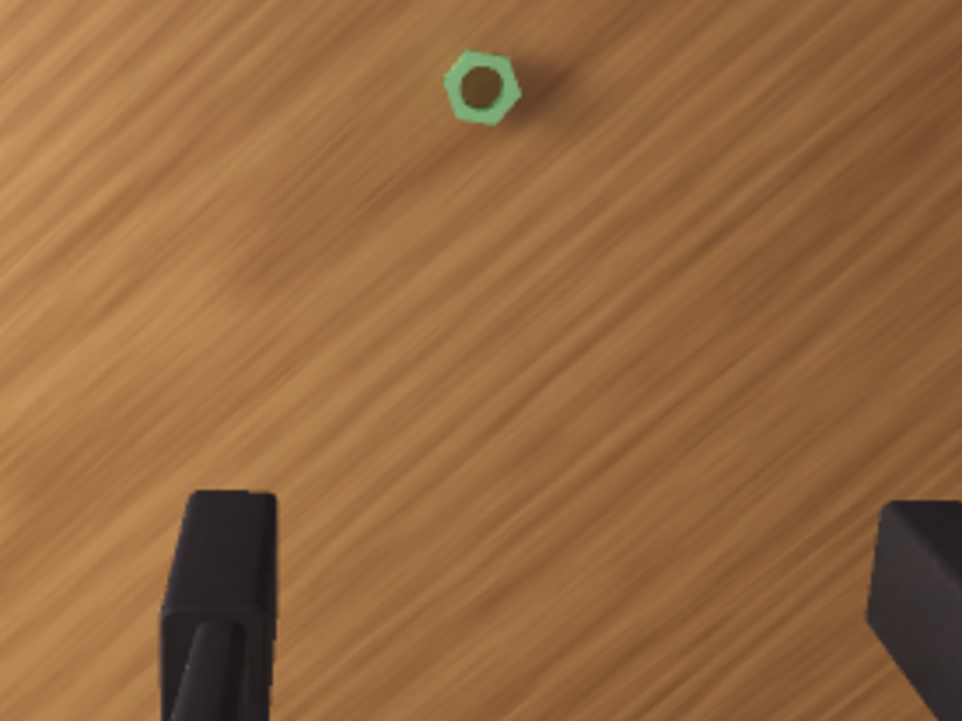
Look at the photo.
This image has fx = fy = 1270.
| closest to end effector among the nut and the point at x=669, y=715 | The nut |
